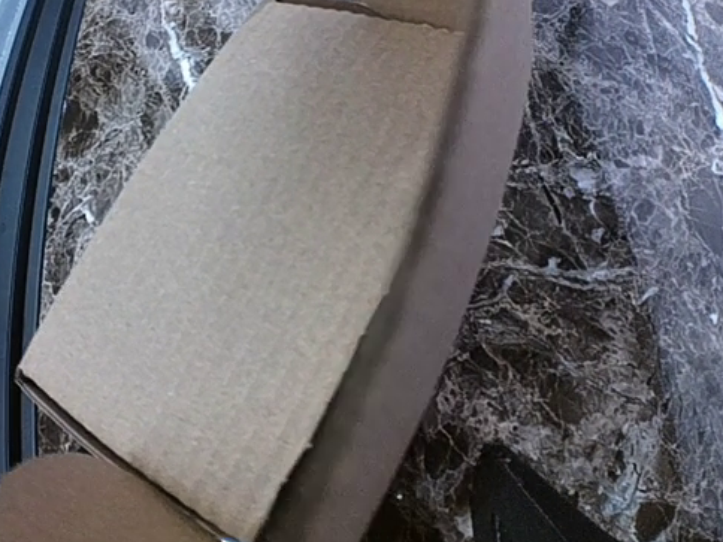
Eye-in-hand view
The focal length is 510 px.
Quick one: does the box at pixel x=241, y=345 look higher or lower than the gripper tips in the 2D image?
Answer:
Higher
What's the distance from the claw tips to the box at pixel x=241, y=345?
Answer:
About 35 millimetres
